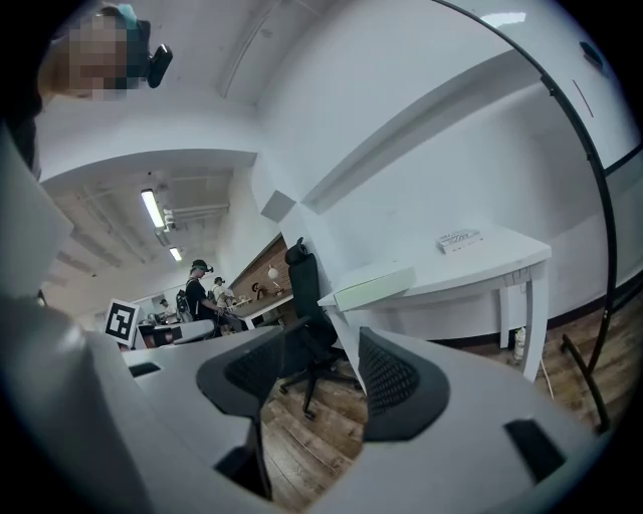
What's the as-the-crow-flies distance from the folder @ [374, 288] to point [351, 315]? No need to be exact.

0.9m

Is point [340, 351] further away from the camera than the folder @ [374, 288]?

yep

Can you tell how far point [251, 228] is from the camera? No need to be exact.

2.3m

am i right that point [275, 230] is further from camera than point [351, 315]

yep

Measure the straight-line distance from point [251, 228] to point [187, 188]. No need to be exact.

1.7m

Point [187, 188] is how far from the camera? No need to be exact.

2.3m

